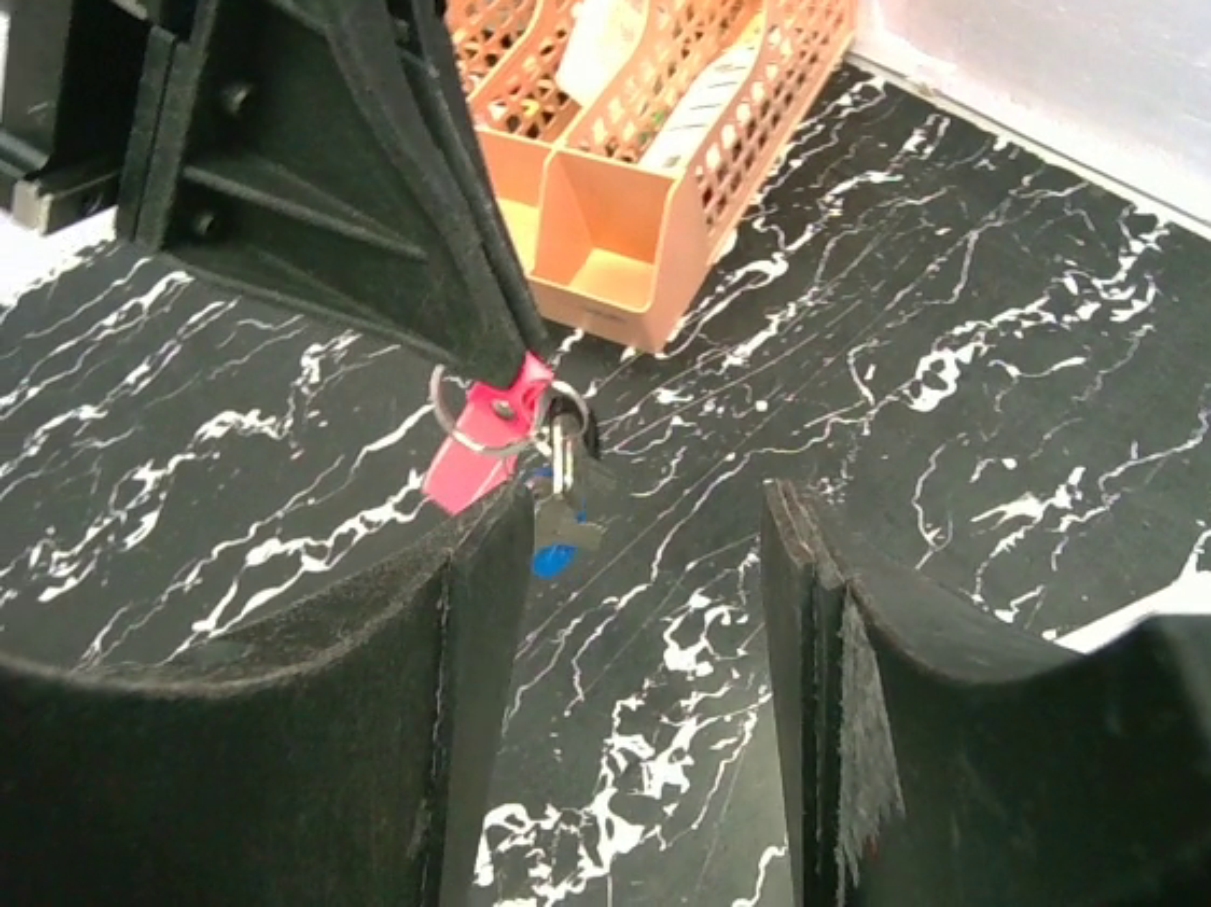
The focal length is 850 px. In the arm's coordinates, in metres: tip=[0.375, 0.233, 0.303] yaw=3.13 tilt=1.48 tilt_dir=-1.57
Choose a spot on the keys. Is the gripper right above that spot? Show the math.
Keys: pixel (557, 503)
Going straight down, the gripper lands at: (771, 784)
Gap right in the picture ≈ -0.029 m
Gap up in the picture ≈ 0.022 m
Picture right, in the arm's axes = (cos(yaw), sin(yaw)) = (cos(3.13), sin(3.13)) = (-1.000, 0.012)
Picture up, in the arm's axes = (-sin(yaw), cos(yaw)) = (-0.012, -1.000)
Move = gap right * picture right + gap up * picture up = -0.029 * (-1.000, 0.012) + 0.022 * (-0.012, -1.000) = (0.029, -0.022) m
New position = tip + move = (0.375, 0.233) + (0.029, -0.022) = (0.404, 0.211) m
Length of the move = sqrt(0.029^2 + (-0.022)^2) = 0.036 m
Lined up (within 0.02 m)? 0.036 >= 0.02, so no
